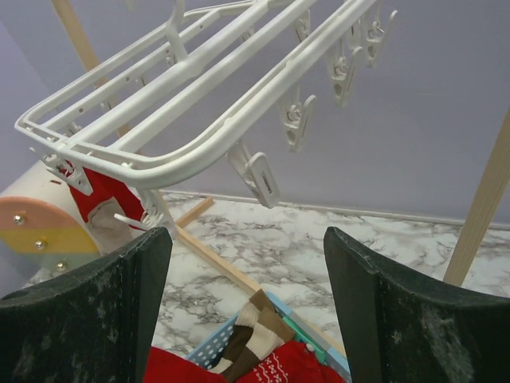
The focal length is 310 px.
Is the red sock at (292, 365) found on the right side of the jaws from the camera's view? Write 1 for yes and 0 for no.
1
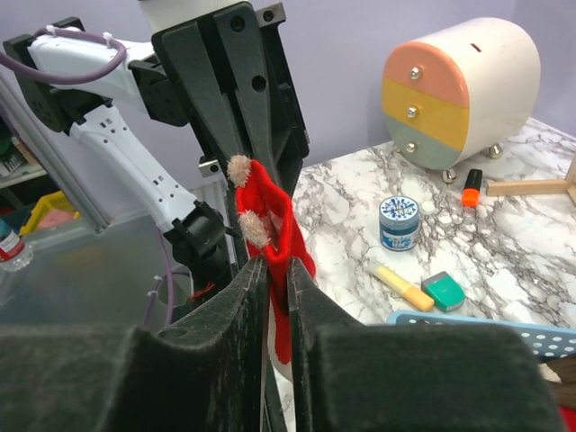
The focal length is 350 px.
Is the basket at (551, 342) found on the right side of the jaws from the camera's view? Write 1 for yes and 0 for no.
1
